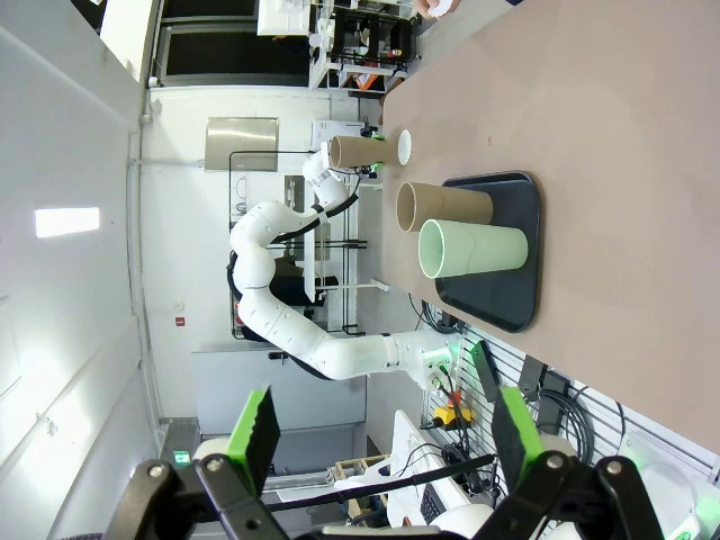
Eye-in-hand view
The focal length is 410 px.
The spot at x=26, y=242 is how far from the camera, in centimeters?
Its depth is about 189.6cm.
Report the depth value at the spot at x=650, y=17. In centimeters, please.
Estimated at 30.7cm.
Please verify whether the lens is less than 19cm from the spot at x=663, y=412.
no
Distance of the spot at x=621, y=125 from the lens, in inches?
That's 15.6in.
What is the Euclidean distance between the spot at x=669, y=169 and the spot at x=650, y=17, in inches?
~7.5in
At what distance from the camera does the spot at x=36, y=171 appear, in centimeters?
Looks like 196.4cm.
